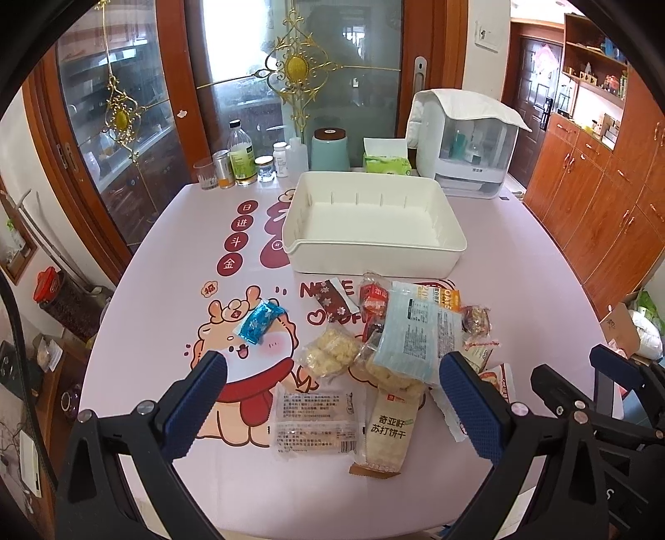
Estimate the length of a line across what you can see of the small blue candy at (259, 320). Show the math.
Actual span ~ 4.0 cm
Edges: (250, 311), (268, 329)
Apparent span = sqrt((268 - 250)**2 + (329 - 311)**2) = 25 px
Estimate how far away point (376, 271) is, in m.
0.442
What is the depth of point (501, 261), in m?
0.478
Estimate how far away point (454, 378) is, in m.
0.091
